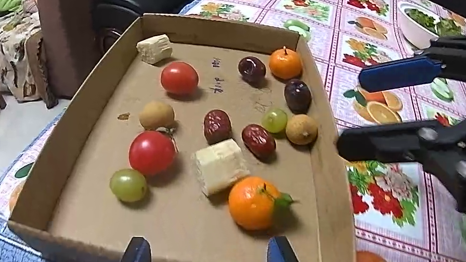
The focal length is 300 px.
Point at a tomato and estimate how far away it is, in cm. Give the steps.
Pixel: (151, 152)
Endpoints: (140, 172), (162, 133)
Size in pixels = √((162 - 140)² + (172 - 133)²) = 45 px
Actual size ≈ 3.1 cm
Distance from the camera = focal length · actual size / size in pixels = 300 · 3.1 / 45 = 20.7 cm
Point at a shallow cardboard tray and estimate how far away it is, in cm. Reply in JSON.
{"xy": [66, 213], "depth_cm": 19.7}
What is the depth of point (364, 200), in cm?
21.9
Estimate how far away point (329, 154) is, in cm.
21.3
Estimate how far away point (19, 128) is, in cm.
142.0
